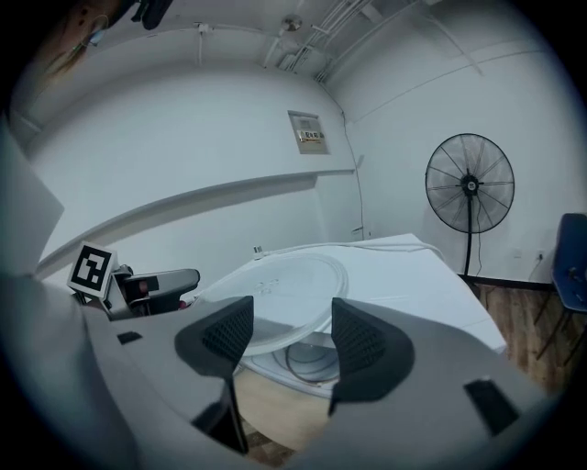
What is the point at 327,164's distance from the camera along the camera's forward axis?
4.757ft

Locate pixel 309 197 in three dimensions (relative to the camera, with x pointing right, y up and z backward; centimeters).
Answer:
(17.4, 37.3, -150.6)

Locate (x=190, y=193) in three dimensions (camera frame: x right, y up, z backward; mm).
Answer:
(-787, 290, -889)

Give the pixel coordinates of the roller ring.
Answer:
(306, 360)

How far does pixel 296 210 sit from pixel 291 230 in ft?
0.722

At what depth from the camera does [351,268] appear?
211 millimetres

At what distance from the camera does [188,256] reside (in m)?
0.958

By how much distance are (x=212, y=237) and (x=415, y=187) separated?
1991mm

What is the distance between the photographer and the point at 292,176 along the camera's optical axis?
135.2 centimetres

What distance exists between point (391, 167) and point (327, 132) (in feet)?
2.791

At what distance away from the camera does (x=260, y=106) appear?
42.30 inches

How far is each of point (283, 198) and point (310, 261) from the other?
45.46 inches

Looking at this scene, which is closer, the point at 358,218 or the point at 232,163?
the point at 232,163

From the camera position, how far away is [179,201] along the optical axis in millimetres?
917

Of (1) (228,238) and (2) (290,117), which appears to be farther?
(2) (290,117)

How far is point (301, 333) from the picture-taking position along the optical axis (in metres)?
0.122

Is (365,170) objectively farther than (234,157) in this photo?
Yes

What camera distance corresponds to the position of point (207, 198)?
103.1 cm
